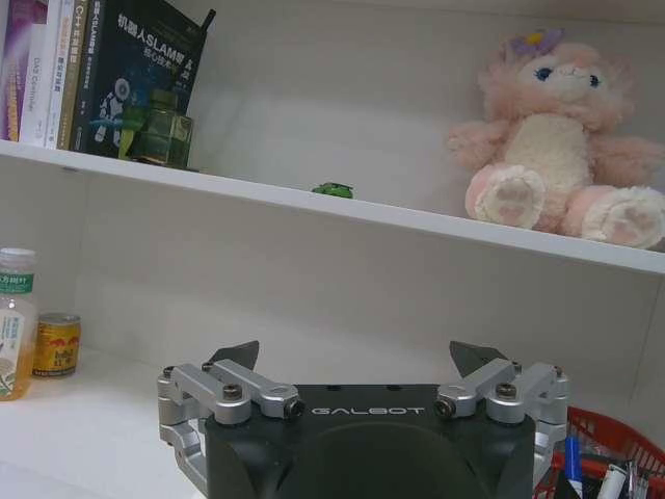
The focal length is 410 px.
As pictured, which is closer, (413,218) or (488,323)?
(413,218)

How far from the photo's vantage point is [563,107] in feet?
1.58

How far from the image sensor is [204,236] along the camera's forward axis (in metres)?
0.72

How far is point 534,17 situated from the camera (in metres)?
0.59

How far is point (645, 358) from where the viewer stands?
1.887 ft

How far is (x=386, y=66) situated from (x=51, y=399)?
2.300 feet

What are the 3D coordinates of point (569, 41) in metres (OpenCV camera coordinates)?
(0.342, -0.310, 0.587)

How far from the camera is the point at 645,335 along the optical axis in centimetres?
58.3

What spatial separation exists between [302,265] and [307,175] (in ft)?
0.49

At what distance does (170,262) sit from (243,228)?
15.4 centimetres

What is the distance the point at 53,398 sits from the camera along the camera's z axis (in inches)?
22.89

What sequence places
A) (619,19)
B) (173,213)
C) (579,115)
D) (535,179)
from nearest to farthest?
1. (535,179)
2. (579,115)
3. (619,19)
4. (173,213)

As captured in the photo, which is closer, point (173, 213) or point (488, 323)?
point (488, 323)

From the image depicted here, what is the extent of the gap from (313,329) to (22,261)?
42.5 centimetres

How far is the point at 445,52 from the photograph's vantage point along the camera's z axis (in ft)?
2.04

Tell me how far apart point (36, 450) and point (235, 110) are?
55.3 centimetres

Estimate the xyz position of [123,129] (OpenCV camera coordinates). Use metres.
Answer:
(-0.310, -0.186, 0.600)

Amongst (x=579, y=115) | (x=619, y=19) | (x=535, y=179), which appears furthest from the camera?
(x=619, y=19)

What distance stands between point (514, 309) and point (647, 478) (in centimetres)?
26.2

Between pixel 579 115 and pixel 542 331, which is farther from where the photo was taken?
pixel 542 331

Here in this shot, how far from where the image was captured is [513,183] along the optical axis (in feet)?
1.31

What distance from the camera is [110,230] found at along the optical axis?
759mm

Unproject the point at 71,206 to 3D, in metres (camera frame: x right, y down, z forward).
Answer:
(-0.475, -0.089, 0.736)
